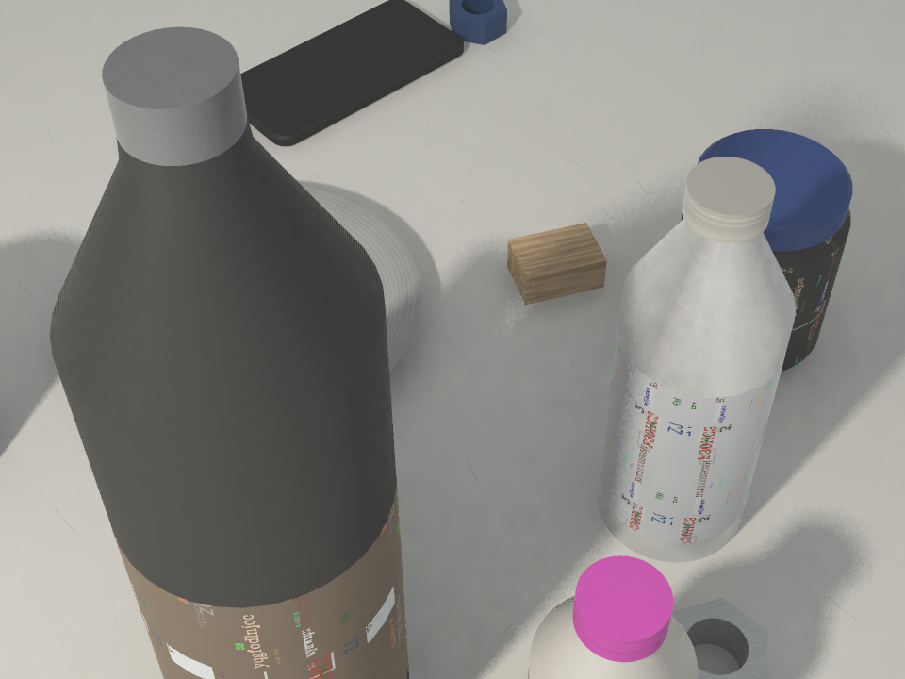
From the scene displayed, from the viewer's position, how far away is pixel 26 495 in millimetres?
600

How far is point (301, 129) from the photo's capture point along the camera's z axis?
757 millimetres

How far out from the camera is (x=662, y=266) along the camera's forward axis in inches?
18.91

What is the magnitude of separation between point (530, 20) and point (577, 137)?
0.116m

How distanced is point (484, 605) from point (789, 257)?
0.199m

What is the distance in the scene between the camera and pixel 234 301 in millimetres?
316

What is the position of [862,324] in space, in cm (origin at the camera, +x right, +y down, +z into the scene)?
(20.3, -0.7, 66.5)

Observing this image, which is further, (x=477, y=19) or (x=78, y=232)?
(x=477, y=19)

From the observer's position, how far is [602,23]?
0.837 m

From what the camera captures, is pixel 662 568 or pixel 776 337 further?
pixel 662 568

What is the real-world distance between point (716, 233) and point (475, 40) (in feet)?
1.318

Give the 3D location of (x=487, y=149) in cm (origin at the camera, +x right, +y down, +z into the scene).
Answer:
(2.0, -10.7, 75.7)

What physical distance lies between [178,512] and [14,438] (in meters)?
0.301

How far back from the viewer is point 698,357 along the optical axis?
0.478 metres

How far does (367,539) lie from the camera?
0.393m

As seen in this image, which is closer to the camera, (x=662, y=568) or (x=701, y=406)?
(x=701, y=406)

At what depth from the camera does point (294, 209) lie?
1.070 ft
